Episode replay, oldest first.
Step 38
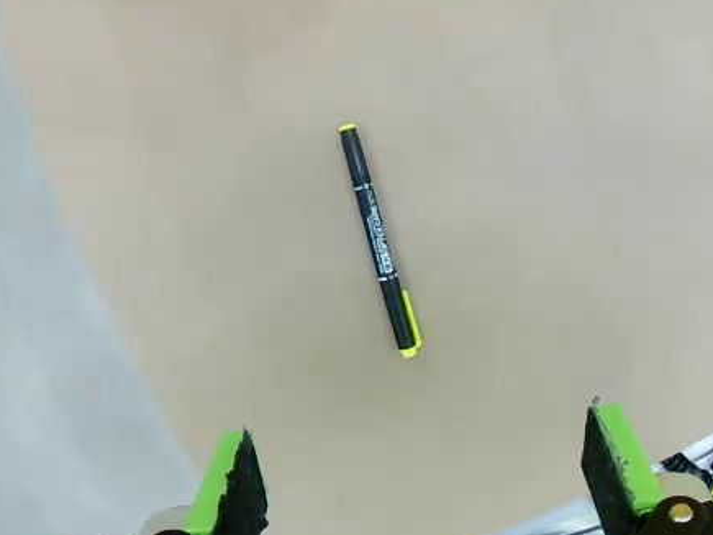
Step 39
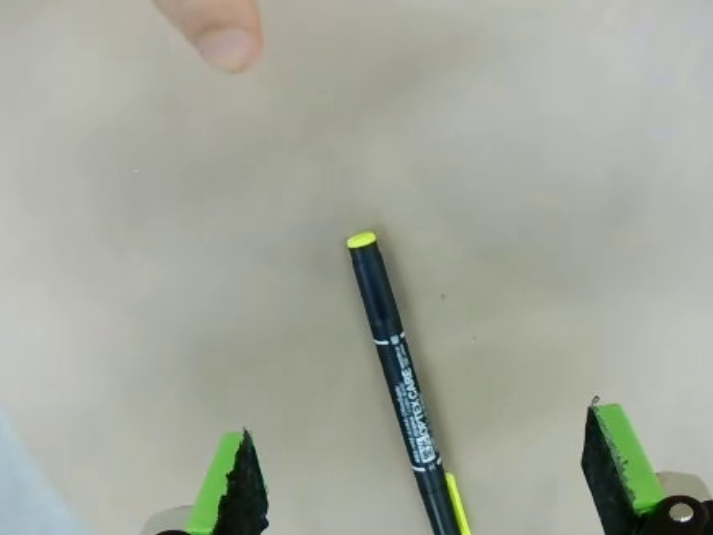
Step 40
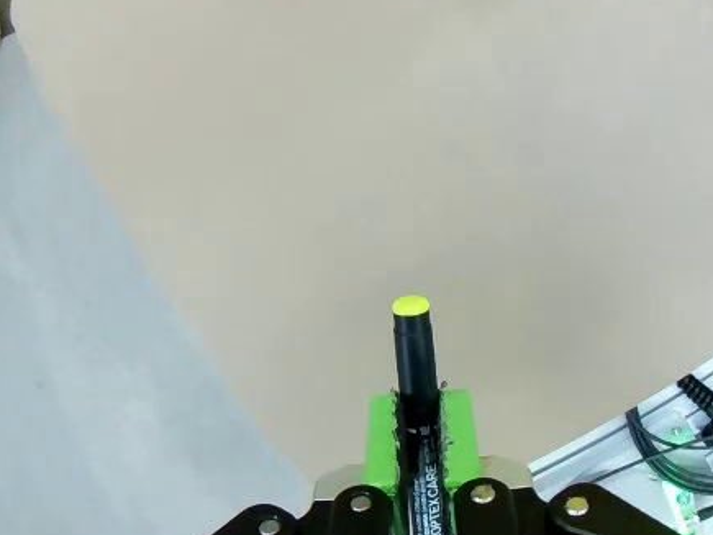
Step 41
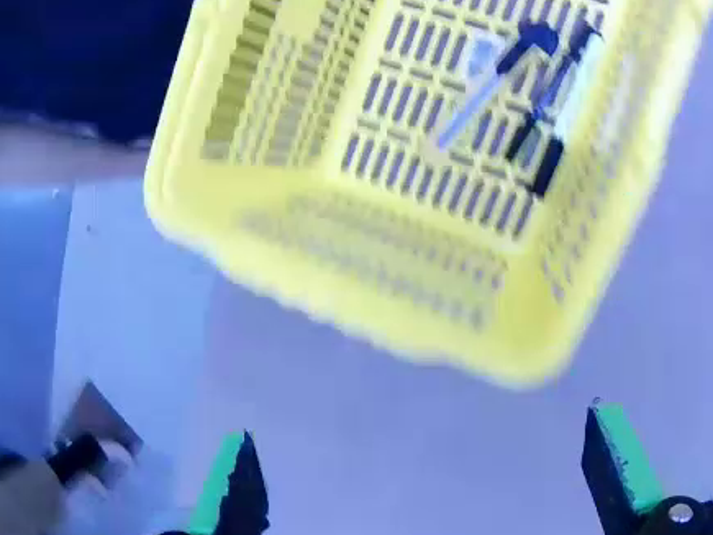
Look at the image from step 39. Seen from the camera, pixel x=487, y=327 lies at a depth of 19.3 cm.
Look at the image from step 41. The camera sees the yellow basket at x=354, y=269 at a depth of 35.2 cm.
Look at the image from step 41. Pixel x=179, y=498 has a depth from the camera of 61.7 cm.
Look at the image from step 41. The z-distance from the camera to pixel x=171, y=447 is 174.8 cm.
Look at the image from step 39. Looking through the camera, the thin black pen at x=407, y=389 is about 19.3 cm away.
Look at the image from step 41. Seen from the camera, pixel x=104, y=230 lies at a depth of 171.9 cm.
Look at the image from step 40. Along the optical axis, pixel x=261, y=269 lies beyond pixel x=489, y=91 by 7.0 cm.
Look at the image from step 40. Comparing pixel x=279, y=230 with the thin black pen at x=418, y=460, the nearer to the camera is the thin black pen at x=418, y=460.
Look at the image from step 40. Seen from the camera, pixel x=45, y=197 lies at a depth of 152.2 cm.
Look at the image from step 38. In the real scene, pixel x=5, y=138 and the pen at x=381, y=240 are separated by 133.5 cm, point to point.
